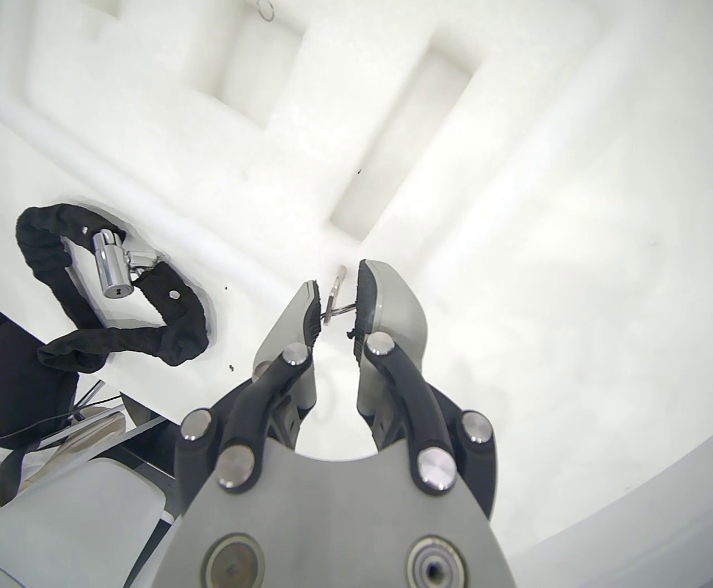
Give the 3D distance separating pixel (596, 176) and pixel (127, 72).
~261 mm
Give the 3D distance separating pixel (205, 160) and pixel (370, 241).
~99 mm
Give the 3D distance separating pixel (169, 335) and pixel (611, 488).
~416 mm
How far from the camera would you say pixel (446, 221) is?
~136 mm
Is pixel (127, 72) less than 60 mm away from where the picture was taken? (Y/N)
N
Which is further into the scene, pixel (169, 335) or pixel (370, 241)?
Pixel (169, 335)
